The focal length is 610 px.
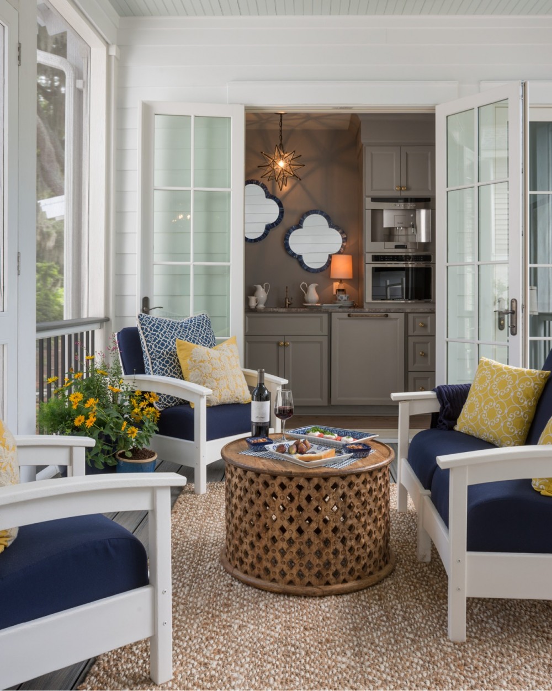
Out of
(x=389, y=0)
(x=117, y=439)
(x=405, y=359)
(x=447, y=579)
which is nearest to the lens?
(x=447, y=579)

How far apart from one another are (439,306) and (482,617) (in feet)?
8.41

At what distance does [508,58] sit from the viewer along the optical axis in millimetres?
4242

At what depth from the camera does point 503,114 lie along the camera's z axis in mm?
3805

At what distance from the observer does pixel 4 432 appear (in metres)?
1.54

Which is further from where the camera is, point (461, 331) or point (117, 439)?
point (461, 331)

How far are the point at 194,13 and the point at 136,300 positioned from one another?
6.60 feet

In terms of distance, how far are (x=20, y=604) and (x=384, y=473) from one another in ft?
4.35

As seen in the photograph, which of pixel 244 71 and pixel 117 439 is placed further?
pixel 244 71

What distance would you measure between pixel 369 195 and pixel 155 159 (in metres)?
2.50

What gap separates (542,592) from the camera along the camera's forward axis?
176 cm

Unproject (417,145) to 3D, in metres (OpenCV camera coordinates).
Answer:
(1.37, -1.93, 5.93)

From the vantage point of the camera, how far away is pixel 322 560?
2088 mm

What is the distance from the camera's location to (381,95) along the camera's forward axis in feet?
14.0

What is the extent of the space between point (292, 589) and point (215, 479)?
1.55 meters

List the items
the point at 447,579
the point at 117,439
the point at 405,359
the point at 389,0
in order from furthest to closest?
the point at 405,359 → the point at 389,0 → the point at 117,439 → the point at 447,579

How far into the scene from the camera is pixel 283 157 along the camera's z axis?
6293 millimetres

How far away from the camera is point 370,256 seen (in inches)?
241

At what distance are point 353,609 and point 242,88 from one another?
3.55 m

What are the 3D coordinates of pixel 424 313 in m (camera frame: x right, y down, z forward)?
(1.40, -0.30, 5.76)

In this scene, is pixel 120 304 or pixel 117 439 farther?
pixel 120 304

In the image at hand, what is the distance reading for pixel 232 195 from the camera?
4281mm

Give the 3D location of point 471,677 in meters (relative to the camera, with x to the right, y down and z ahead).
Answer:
(0.52, 0.88, 1.62)
